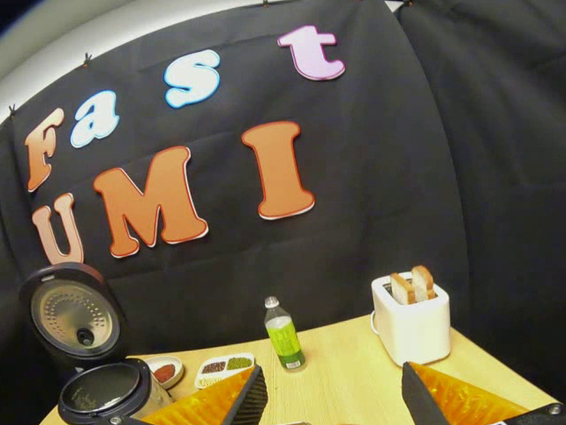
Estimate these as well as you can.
Operator: What's the distance between the small bowl seen at column 164, row 372 and the green bottle seen at column 283, row 333 (cm)? Round it. Spell it out.
Robot: Forty-two centimetres
Operator: From the camera's point of view, is the white toaster seen at column 411, row 321 more than 100 centimetres away?
Robot: Nope
Operator: What's the distance from my viewpoint to the small bowl seen at column 164, row 372 (cm)? Round it. Spell it out.
Robot: Sixty-four centimetres
Operator: Compute the depth of the green bottle seen at column 283, row 333 in camera coordinates. Measure in cm. Round it. Spell it out.
Robot: Fifty-seven centimetres
